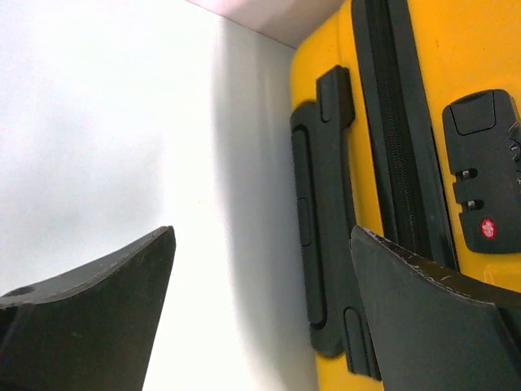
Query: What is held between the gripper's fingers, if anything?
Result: Nothing
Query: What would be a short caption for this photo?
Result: Gripper beside a yellow suitcase
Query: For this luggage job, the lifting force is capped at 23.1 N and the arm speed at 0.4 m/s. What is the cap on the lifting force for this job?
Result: The lifting force is capped at 23.1 N.
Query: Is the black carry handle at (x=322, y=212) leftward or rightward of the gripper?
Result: right
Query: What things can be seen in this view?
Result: A yellow suitcase with a black handle, a black zipper and a black lock with a red mark, a plain white surface, and two dark gripper fingers.
